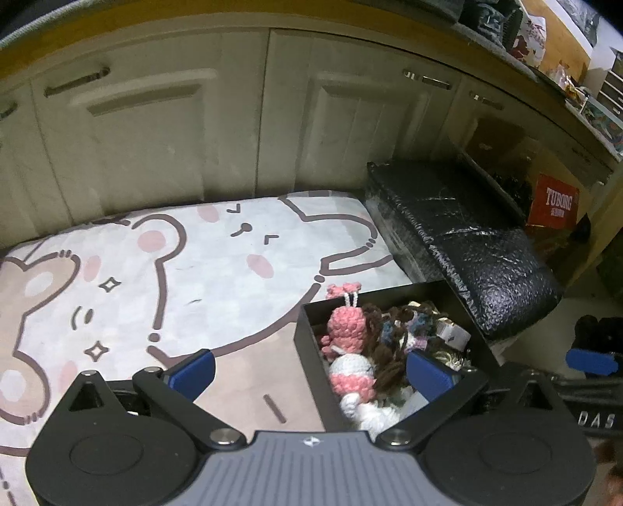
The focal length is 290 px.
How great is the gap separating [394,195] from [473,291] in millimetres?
193

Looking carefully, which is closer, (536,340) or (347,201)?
(347,201)

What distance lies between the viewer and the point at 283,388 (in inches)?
11.61

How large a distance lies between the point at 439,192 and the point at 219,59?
0.395 meters

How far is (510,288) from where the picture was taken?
34.4cm

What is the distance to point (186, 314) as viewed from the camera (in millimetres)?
329

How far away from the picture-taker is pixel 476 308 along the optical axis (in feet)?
1.055

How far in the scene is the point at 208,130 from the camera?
0.366 meters

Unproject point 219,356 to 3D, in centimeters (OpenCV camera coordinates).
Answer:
(-10.1, 7.8, 30.6)

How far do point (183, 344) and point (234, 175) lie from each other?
28.6 cm

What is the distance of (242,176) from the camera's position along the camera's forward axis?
0.452 metres

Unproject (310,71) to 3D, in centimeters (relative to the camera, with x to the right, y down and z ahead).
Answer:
(0.0, -30.4, 33.3)

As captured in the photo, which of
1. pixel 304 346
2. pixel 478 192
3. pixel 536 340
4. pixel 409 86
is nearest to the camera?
pixel 304 346

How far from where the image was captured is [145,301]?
1.080ft

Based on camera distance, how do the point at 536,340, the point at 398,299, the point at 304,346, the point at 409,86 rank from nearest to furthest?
the point at 304,346, the point at 398,299, the point at 409,86, the point at 536,340

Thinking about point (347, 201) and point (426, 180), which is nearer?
point (426, 180)

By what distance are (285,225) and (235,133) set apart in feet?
0.543

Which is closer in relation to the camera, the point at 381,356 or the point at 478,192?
the point at 381,356

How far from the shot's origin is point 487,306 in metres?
0.323

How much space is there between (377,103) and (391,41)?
4.51 inches

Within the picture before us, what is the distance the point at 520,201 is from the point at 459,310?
0.405 m

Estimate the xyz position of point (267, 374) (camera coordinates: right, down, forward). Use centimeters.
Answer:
(-4.7, 9.5, 30.2)

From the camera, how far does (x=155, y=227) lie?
40.2 cm
